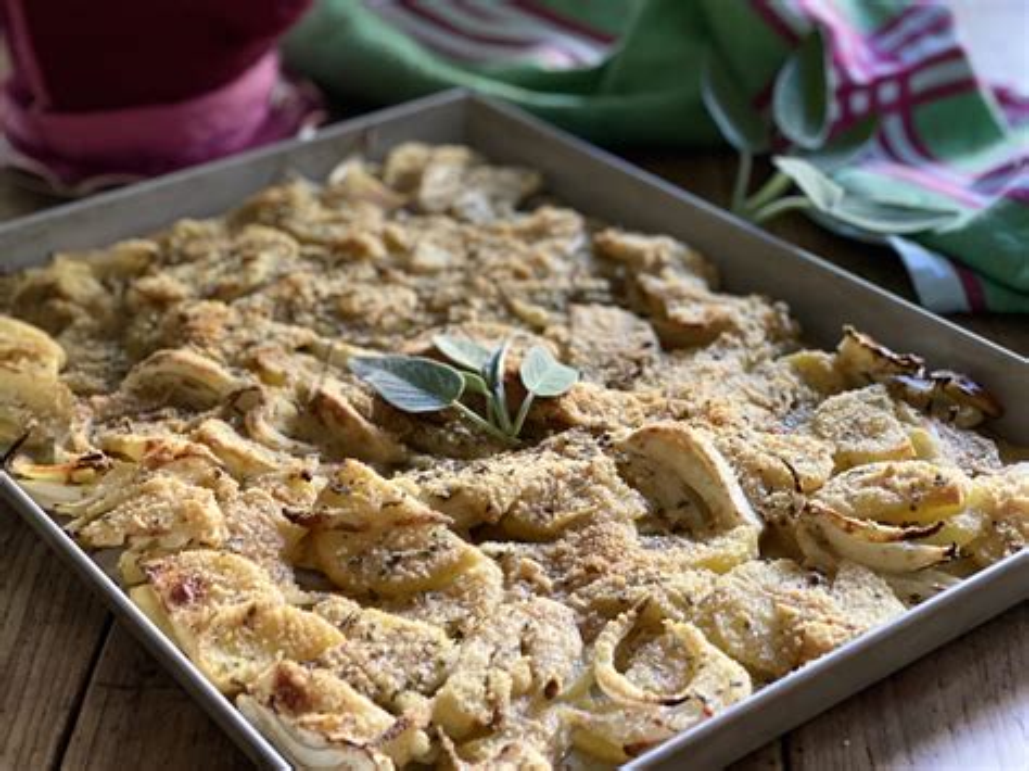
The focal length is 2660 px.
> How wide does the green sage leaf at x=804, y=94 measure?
A grasp on the green sage leaf at x=804, y=94 requires a jaw opening of about 2.3 cm.
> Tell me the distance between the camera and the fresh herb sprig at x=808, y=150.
In camera coordinates, the fresh herb sprig at x=808, y=150 has a depth of 105.9 cm.
